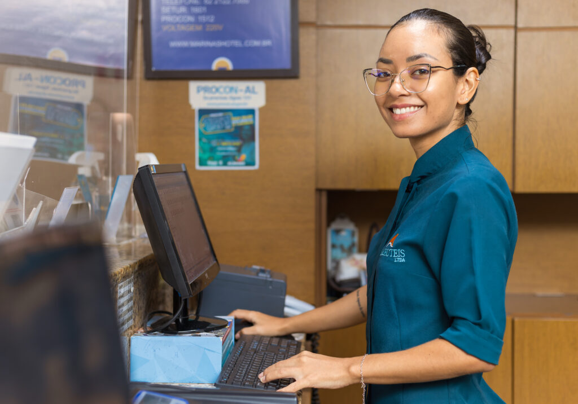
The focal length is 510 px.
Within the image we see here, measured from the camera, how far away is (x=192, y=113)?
2.17 metres

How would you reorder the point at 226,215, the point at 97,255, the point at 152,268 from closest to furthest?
1. the point at 97,255
2. the point at 152,268
3. the point at 226,215

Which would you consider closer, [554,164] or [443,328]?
[443,328]

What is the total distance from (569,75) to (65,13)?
2021mm

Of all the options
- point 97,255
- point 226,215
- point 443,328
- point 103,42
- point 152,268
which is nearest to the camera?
point 97,255

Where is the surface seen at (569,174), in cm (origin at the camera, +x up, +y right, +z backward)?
(12, 124, -227)

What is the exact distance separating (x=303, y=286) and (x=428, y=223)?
1.25m

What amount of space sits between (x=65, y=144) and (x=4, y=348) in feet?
4.41

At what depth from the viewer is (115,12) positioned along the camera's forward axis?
1.92m

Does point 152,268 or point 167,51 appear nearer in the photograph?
point 152,268

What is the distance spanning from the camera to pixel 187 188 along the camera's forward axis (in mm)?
1392

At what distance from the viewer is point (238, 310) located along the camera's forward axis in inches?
58.1

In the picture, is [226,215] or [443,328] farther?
[226,215]

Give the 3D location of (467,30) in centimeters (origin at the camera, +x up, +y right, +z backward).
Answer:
(38, 40, -115)

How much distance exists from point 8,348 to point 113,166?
1.65m

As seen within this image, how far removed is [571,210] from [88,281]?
288cm

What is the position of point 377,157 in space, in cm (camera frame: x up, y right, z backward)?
(20, 39, -227)

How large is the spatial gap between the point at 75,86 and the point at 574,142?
2.03 m

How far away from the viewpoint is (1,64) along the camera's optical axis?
1.20 m

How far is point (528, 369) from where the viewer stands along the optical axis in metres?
2.26

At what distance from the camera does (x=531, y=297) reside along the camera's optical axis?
2643mm

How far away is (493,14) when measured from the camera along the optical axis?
7.25 feet

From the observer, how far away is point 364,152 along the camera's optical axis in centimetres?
226
